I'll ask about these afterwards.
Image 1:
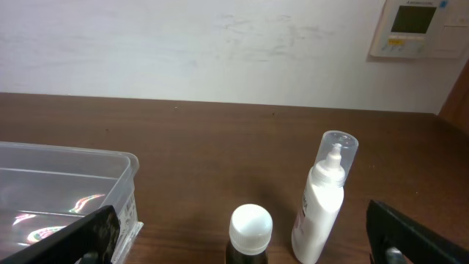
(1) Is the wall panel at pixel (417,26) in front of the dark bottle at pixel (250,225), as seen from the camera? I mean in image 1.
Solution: Nope
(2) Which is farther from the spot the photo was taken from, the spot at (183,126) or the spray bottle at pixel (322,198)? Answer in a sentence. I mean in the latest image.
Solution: The spot at (183,126) is further.
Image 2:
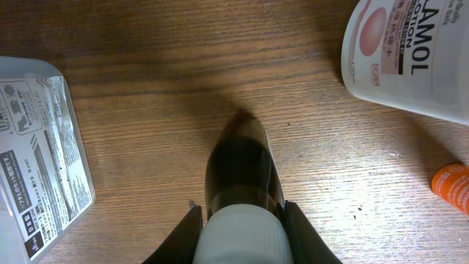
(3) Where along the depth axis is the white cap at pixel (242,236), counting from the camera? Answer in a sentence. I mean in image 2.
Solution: The camera is 6.6 cm from the white cap at pixel (242,236).
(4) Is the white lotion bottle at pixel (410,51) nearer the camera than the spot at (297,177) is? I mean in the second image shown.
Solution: Yep
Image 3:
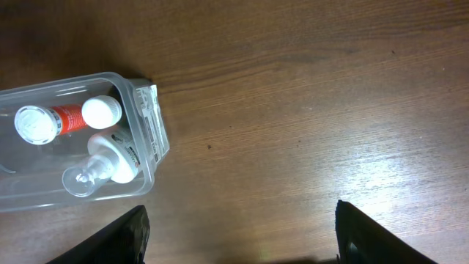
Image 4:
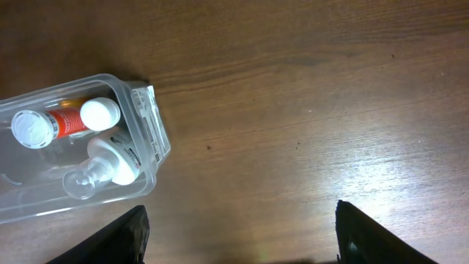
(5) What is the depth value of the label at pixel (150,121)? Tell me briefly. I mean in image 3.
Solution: Approximately 28.3 cm.
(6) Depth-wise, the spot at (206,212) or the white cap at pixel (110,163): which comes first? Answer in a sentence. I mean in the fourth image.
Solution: The white cap at pixel (110,163) is closer.
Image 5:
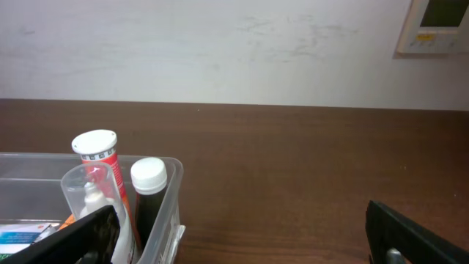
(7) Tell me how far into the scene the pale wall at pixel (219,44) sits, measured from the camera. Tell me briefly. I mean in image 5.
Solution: 58.3 cm from the camera.
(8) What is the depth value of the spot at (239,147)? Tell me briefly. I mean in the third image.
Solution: Roughly 34.1 cm from the viewpoint.
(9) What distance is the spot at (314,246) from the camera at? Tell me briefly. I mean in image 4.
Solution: Around 37.3 cm.
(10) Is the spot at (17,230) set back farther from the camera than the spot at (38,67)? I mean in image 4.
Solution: Yep
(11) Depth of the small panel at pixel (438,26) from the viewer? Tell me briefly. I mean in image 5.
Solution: Approximately 53.1 cm.
